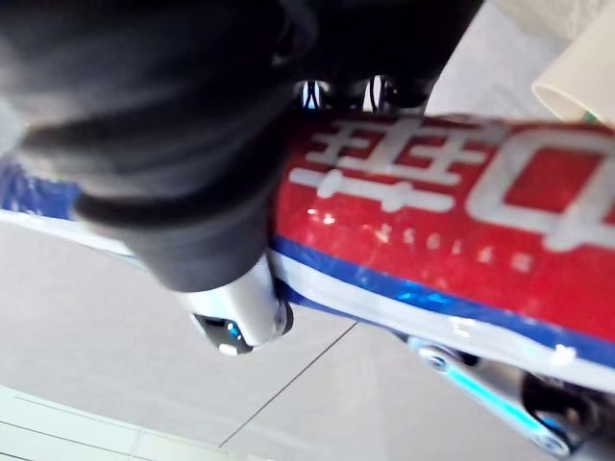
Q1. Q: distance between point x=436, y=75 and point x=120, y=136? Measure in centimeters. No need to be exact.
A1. Roughly 8 centimeters in a straight line.

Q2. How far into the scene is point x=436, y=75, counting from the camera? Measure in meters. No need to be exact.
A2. That's 0.08 meters.

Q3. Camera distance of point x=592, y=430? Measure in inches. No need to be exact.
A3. The camera is 4 inches from point x=592, y=430.

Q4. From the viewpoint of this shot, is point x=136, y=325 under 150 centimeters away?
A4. Yes

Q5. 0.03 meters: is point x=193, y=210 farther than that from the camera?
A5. Yes

